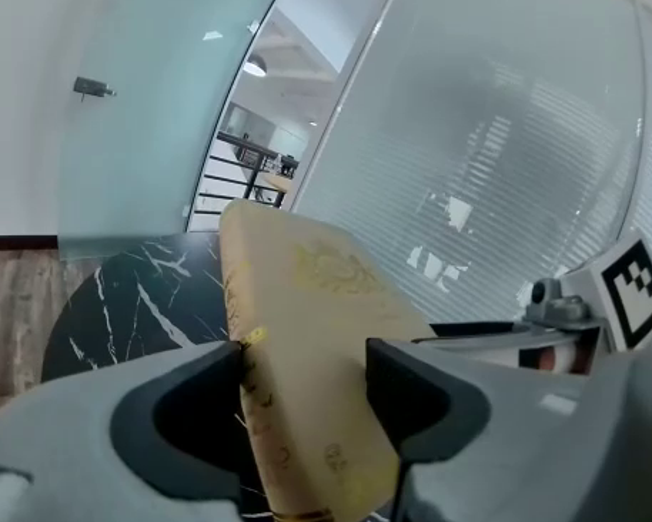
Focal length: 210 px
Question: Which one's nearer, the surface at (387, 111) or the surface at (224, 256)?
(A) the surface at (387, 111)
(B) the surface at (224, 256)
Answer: B

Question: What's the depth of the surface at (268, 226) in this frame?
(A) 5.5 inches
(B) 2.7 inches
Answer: A

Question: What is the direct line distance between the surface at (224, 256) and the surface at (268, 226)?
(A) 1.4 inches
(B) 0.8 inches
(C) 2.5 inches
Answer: A

